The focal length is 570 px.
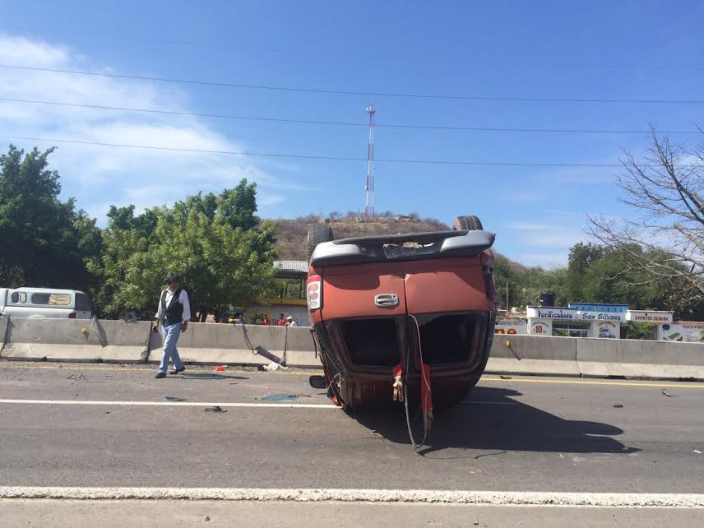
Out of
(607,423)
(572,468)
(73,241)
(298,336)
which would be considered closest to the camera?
(572,468)

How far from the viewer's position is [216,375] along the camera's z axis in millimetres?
9281

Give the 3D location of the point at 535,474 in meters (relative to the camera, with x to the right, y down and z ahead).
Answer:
(1.56, 1.79, 4.84)

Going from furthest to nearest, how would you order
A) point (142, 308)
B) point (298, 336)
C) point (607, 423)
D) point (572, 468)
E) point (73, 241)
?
point (73, 241), point (142, 308), point (298, 336), point (607, 423), point (572, 468)

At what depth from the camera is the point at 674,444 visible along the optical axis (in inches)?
236

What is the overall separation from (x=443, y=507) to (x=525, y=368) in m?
7.54

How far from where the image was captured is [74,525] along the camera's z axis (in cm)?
366

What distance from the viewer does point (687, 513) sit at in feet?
13.6

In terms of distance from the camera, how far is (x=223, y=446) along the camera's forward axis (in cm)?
532

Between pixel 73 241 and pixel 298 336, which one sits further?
pixel 73 241

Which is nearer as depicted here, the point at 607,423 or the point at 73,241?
the point at 607,423

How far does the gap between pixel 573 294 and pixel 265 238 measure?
3650cm

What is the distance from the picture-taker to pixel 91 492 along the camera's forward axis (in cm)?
414

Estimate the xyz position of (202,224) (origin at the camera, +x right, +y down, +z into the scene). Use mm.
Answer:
(-6363, -1700, 24359)

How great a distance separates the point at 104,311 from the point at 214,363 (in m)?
22.4

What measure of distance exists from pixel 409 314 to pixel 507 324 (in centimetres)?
2450

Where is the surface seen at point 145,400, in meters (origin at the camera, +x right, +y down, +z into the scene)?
(-2.55, 1.68, 7.05)

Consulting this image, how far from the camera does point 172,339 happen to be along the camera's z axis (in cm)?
894

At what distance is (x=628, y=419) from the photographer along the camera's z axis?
23.2 feet

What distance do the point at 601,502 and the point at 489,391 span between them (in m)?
4.50

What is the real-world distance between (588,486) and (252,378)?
5.70m

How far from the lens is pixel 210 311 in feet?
82.8

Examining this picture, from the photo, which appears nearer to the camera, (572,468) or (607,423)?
(572,468)
